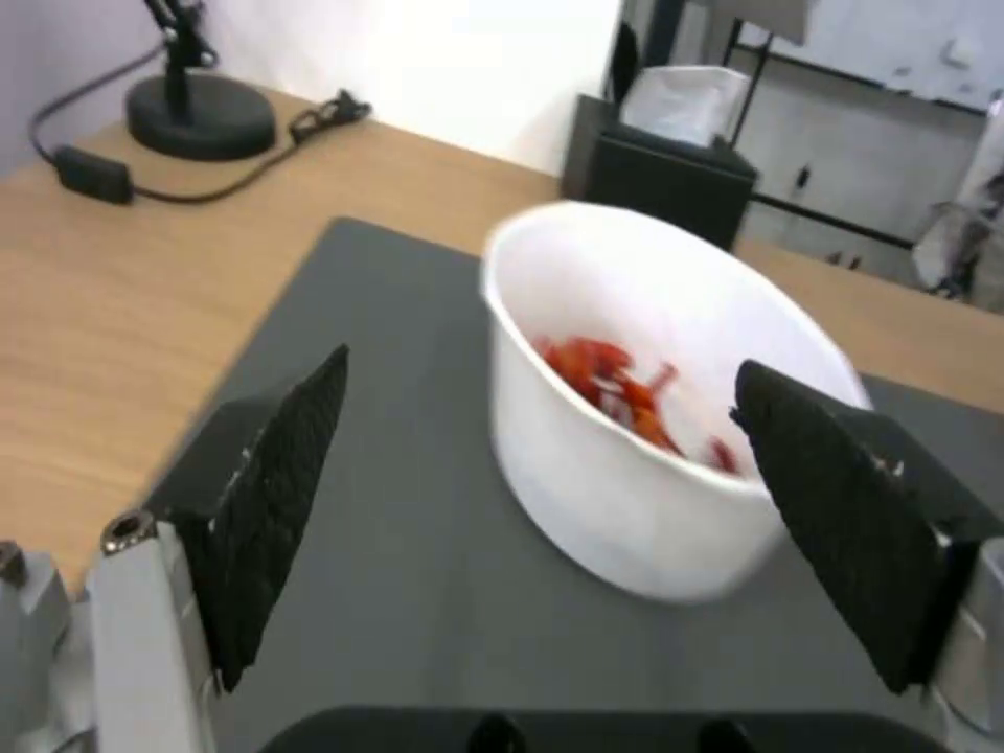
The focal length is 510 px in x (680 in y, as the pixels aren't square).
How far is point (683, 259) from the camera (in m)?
0.40
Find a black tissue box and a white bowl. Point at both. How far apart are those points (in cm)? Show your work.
Black tissue box: pixel (691, 186), depth ~ 57.7 cm
White bowl: pixel (675, 529), depth ~ 25.9 cm
Offset across the image ~ 25.7 cm
Depth offset = 57.7 - 25.9 = 31.8 cm
Distance = sqrt(offset across the image**2 + depth offset**2) = sqrt(25.7**2 + 31.8**2) = 40.9 cm
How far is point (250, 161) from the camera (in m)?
0.55
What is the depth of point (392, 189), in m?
0.58
